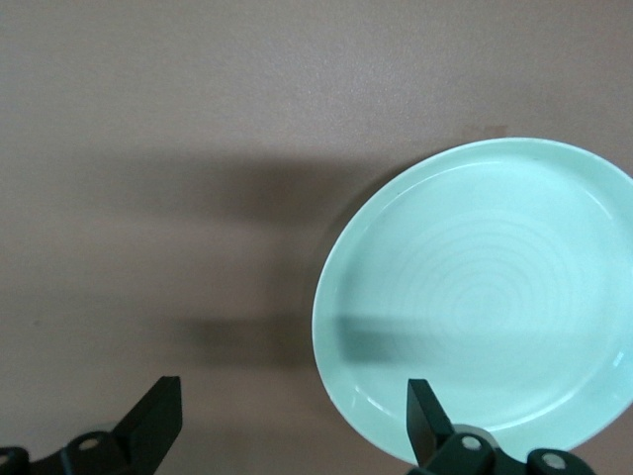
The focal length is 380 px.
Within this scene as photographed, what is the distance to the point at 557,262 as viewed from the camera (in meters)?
0.200

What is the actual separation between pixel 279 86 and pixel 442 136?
0.265 feet

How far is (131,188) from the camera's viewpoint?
0.187 metres

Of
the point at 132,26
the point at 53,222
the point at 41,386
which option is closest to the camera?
the point at 132,26

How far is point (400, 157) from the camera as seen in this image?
0.186 m

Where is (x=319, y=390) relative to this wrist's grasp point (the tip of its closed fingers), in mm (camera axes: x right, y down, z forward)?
(11, 23, 56)

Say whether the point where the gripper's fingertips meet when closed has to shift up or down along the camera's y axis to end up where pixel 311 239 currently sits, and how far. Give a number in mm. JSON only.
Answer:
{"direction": "up", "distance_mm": 63}

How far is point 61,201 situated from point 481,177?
0.207 meters

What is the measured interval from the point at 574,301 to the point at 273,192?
0.172 meters

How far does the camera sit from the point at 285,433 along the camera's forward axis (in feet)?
0.746

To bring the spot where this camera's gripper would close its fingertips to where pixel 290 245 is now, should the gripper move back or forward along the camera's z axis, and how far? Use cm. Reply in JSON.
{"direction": "forward", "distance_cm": 3.3}

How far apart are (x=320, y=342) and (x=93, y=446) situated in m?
0.116

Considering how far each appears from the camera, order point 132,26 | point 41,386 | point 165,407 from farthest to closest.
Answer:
1. point 41,386
2. point 132,26
3. point 165,407

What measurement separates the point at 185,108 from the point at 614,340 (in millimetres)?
257

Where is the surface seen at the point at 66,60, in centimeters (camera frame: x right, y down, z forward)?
(-11.4, -8.2, 17.2)

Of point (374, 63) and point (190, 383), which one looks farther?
point (190, 383)

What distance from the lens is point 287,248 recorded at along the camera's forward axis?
0.648ft

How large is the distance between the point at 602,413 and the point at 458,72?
0.201 meters

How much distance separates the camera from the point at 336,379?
208mm

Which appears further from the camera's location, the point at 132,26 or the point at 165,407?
the point at 132,26

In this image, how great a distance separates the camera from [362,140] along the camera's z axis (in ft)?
0.602

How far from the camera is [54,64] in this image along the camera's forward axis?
17.2 centimetres

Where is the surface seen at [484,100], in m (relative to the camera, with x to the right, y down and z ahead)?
(0.078, -0.067, 0.180)

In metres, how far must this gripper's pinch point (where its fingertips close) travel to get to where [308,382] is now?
0.058

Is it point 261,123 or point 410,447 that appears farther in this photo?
point 410,447

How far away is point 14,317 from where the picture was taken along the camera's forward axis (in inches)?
8.05

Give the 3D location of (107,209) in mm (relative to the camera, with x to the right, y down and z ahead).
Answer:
(-106, -16, 190)
